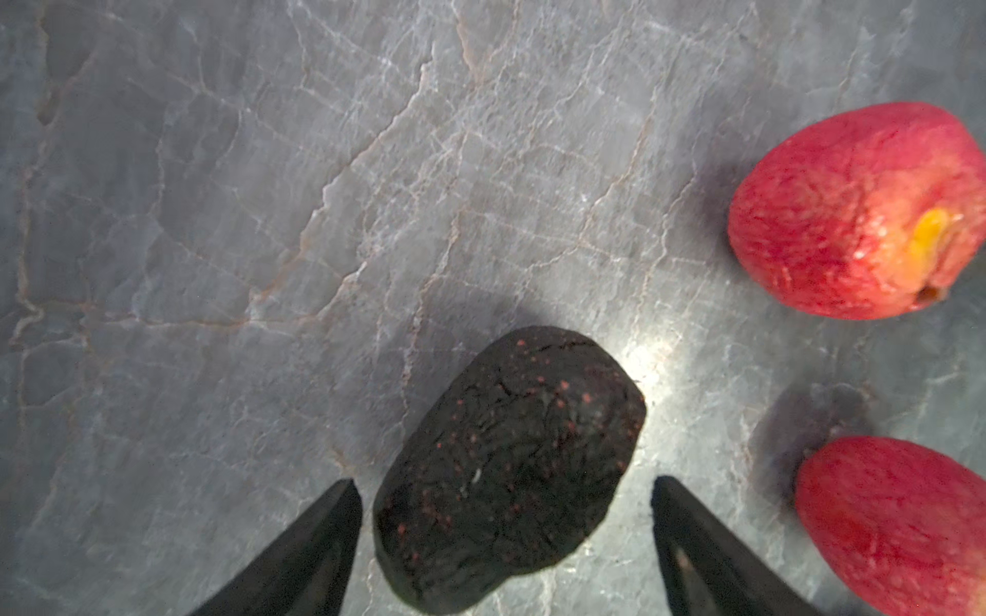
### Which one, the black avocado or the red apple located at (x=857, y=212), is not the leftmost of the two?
The red apple

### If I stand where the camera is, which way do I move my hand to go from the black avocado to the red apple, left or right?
Right

